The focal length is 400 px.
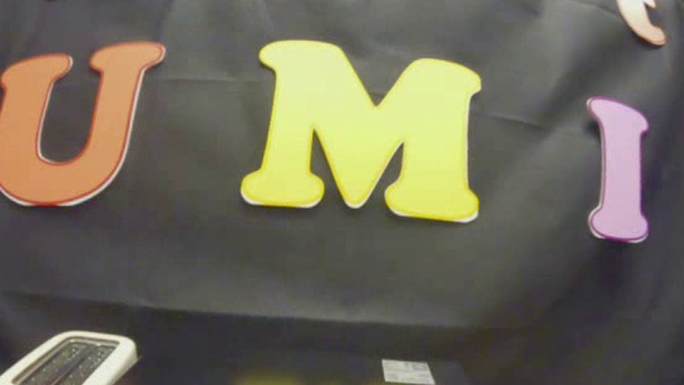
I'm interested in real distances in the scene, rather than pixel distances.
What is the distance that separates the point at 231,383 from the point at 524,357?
0.507 metres

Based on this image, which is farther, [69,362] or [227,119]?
[227,119]

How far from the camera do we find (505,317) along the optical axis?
1.854 feet

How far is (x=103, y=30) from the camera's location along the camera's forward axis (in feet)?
1.800

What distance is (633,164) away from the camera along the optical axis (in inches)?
23.50

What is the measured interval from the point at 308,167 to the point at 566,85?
49.7cm

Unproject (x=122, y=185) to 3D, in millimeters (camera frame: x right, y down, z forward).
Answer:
(-322, -29, 530)

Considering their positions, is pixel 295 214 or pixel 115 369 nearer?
pixel 115 369

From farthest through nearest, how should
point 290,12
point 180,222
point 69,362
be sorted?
point 290,12 > point 180,222 > point 69,362

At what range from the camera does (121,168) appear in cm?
53.2

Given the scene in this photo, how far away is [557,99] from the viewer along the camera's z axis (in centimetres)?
61.9

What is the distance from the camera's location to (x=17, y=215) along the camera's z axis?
495 mm

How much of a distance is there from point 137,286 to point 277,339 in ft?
0.750

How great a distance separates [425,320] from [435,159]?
0.277 m

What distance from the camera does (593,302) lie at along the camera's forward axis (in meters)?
0.580

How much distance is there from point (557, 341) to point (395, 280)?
1.078 ft

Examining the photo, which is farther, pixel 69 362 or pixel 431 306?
pixel 431 306

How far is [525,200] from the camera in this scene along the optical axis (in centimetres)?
59.2

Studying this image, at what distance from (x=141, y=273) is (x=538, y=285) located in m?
0.621

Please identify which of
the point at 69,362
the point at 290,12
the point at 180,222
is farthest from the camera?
the point at 290,12

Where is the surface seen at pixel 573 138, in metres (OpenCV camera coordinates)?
(0.397, -0.133, 0.608)

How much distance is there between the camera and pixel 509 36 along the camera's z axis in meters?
0.635

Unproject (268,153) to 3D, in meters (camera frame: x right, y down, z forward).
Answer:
(-0.104, -0.067, 0.566)
